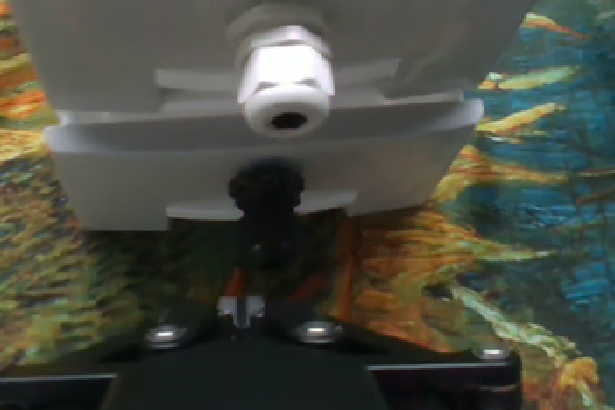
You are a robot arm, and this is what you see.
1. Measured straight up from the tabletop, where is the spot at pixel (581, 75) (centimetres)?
0.0
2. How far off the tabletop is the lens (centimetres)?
35.2
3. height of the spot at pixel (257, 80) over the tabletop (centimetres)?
16.6
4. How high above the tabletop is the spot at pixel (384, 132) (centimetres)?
9.2
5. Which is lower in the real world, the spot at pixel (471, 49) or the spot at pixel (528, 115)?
spot at pixel (528, 115)
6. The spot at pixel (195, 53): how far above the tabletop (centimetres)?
14.1
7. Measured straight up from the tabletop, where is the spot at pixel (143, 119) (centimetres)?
9.6
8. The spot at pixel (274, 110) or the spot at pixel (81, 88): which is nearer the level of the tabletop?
spot at pixel (81, 88)
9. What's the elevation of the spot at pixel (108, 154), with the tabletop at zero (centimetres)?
9.1
